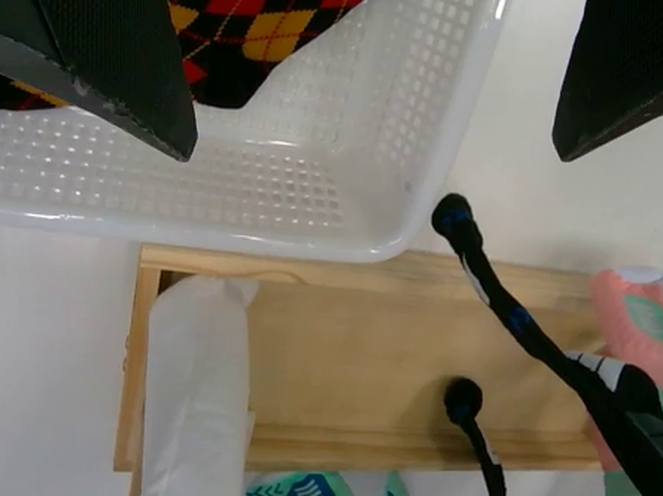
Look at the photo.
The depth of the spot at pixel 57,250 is forty-seven centimetres.
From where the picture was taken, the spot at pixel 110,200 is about thirty-six centimetres away.
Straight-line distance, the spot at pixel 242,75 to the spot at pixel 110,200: twelve centimetres.
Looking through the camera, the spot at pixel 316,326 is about fifty-five centimetres away.
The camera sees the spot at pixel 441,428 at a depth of sixty-six centimetres.
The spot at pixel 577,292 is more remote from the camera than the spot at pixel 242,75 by fourteen centimetres.
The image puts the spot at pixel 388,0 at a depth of forty centimetres.
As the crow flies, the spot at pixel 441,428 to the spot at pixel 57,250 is forty-four centimetres.
